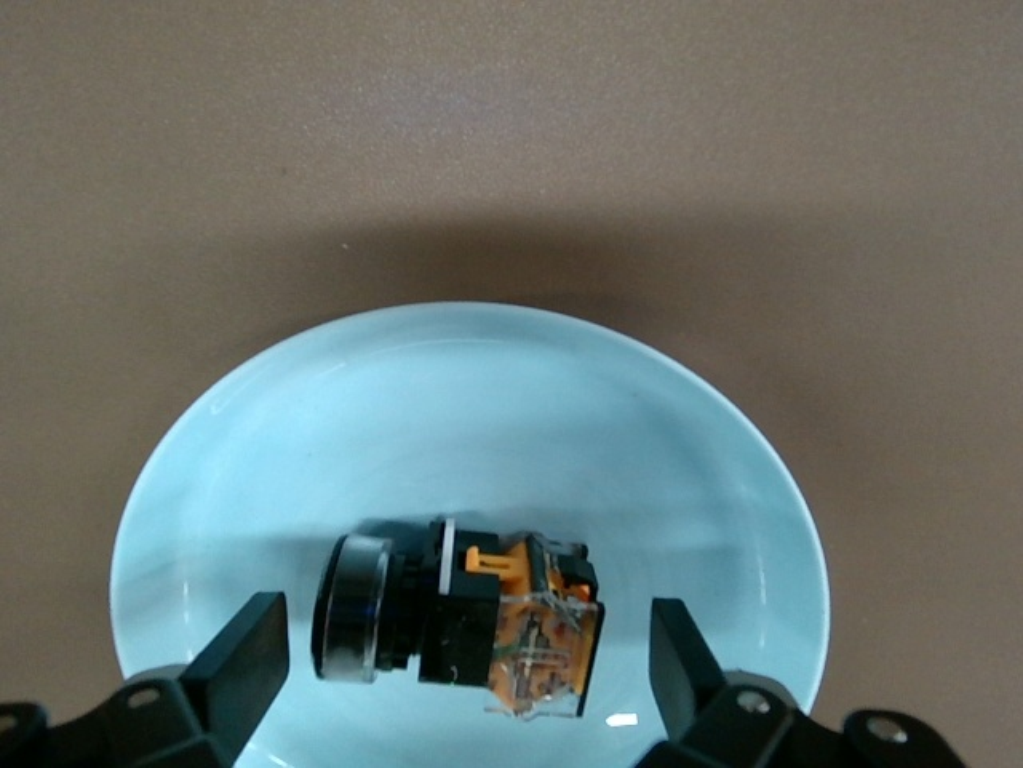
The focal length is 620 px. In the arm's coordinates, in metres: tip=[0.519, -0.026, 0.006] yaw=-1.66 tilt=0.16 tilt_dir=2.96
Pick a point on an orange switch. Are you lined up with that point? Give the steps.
Orange switch: at (465, 623)
Where the gripper would land: (474, 611)
Error right in the picture ~ -0.001 m
Error up in the picture ~ 0.008 m
Picture right, in the arm's axes = (cos(yaw), sin(yaw)) = (cos(-1.66), sin(-1.66)) = (-0.089, -0.996)
Picture up, in the arm's axes = (-sin(yaw), cos(yaw)) = (0.996, -0.089)
Move = error right * picture right + error up * picture up = -0.001 * (-0.089, -0.996) + 0.008 * (0.996, -0.089) = (0.008, 0.000) m
Target = tip + move = (0.519, -0.026) + (0.008, 0.000) = (0.527, -0.026) m
Distance to move = sqrt(0.008**2 + 0.000**2) = 0.008 m
Lined up (within 0.02 m)? 0.008 < 0.02, so yes
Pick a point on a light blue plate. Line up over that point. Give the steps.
Light blue plate: at (465, 418)
Where the gripper would land: (474, 611)
Error right in the picture ~ -0.002 m
Error up in the picture ~ 0.051 m
Picture right, in the arm's axes = (cos(yaw), sin(yaw)) = (cos(-1.66), sin(-1.66)) = (-0.089, -0.996)
Picture up, in the arm's axes = (-sin(yaw), cos(yaw)) = (0.996, -0.089)
Move = error right * picture right + error up * picture up = -0.002 * (-0.089, -0.996) + 0.051 * (0.996, -0.089) = (0.051, -0.003) m
Target = tip + move = (0.519, -0.026) + (0.051, -0.003) = (0.570, -0.029) m
Distance to move = sqrt(0.051**2 + (-0.003)**2) = 0.051 m
Lined up before the move (within 0.02 m)? 0.051 >= 0.02, so no
